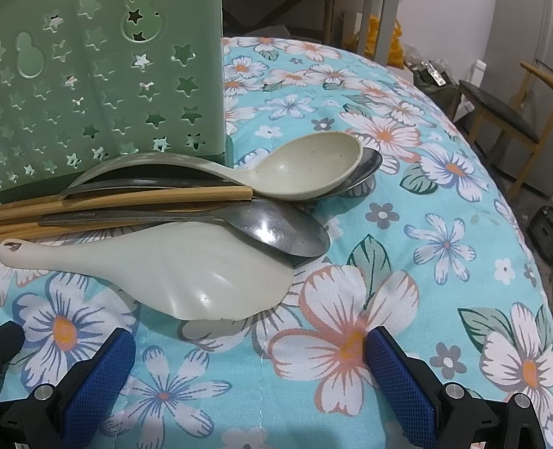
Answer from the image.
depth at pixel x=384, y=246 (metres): 0.13
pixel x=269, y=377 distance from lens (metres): 0.09
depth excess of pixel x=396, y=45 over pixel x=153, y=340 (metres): 1.10
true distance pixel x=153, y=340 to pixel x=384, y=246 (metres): 0.11
